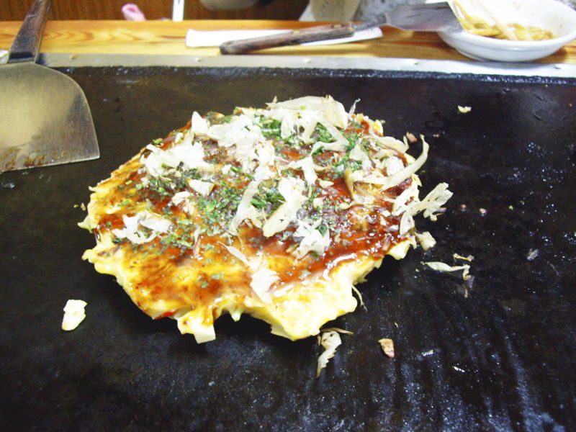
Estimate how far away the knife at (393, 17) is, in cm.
58.2
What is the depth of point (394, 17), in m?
0.570
